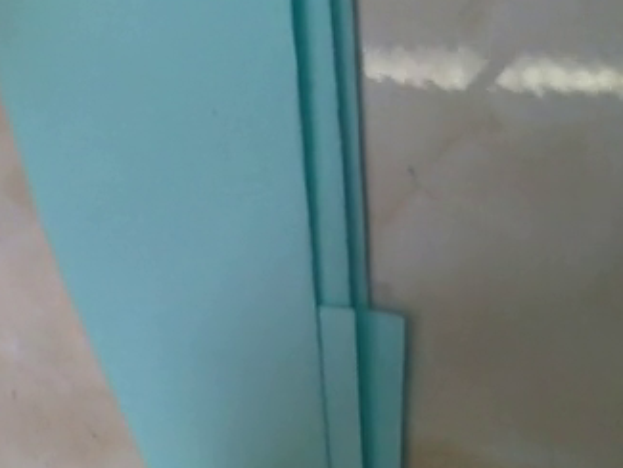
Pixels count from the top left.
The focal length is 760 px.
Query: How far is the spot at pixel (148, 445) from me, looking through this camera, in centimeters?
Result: It's roughly 9.2 cm from the lens.
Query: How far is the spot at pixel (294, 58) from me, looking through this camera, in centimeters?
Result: It's roughly 7.1 cm from the lens.
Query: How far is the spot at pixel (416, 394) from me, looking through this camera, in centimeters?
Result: It's roughly 7.1 cm from the lens.
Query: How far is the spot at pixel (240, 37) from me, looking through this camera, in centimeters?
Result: It's roughly 7.4 cm from the lens.
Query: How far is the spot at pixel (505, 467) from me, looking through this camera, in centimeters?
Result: It's roughly 6.8 cm from the lens.
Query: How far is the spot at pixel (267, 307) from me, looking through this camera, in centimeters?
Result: It's roughly 7.8 cm from the lens.
